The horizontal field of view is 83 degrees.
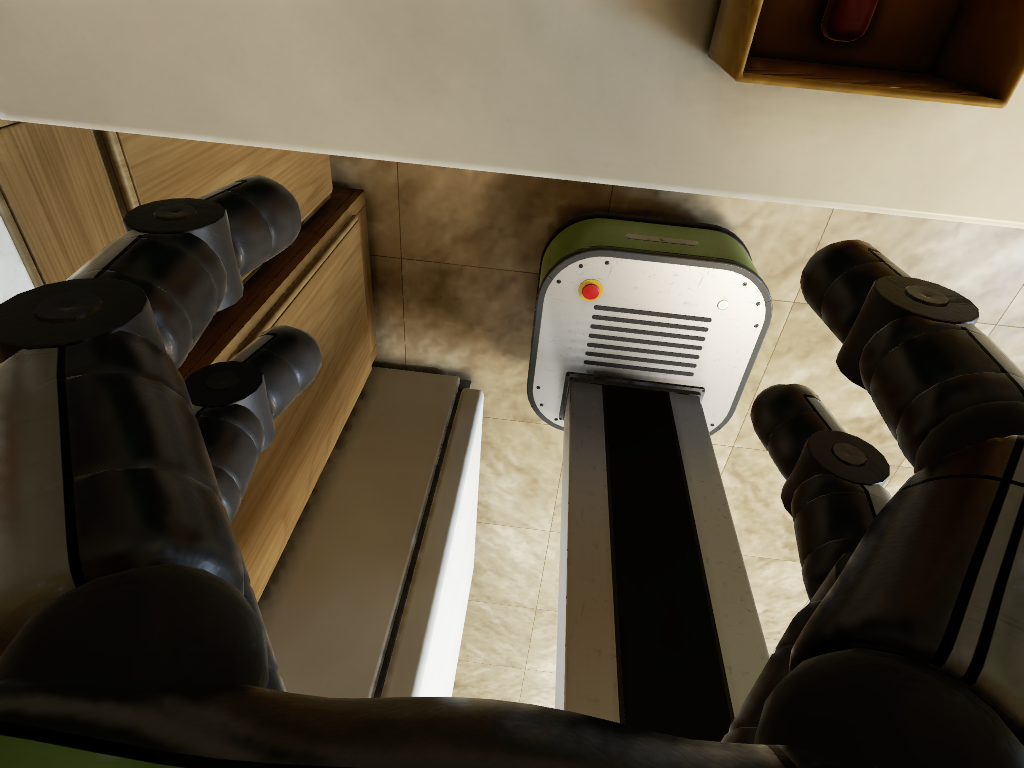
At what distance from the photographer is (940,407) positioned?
0.079m

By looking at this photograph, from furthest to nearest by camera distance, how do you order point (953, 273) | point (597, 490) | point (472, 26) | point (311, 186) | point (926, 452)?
point (953, 273) → point (311, 186) → point (597, 490) → point (472, 26) → point (926, 452)

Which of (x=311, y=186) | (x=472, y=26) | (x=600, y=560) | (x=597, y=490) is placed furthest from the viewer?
(x=311, y=186)

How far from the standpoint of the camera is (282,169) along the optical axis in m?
0.963

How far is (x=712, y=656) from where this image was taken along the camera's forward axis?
30.19 inches

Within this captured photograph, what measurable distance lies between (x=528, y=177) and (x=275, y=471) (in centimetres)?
78.3

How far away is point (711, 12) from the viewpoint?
0.304 m

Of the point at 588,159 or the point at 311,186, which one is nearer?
the point at 588,159

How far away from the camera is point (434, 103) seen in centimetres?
34.3

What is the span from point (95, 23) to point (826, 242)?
1.326 metres

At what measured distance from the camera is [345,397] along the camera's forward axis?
127.8 centimetres

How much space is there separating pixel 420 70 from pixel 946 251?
1366 millimetres

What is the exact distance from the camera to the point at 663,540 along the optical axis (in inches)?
35.94

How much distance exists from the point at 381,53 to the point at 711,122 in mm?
193

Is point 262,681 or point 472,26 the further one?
point 472,26

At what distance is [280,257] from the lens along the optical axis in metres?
1.008

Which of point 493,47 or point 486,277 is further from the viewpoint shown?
point 486,277

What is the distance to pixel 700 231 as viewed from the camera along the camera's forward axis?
117.8 centimetres

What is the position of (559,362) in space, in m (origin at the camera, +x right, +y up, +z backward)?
(0.100, 0.045, -1.227)

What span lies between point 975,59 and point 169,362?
0.365 m

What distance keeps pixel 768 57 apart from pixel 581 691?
2.266 feet

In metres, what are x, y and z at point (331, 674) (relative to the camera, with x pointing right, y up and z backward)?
(-0.284, -0.458, -0.914)

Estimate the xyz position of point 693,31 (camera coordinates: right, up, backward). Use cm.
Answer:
(9.7, 18.8, -30.9)
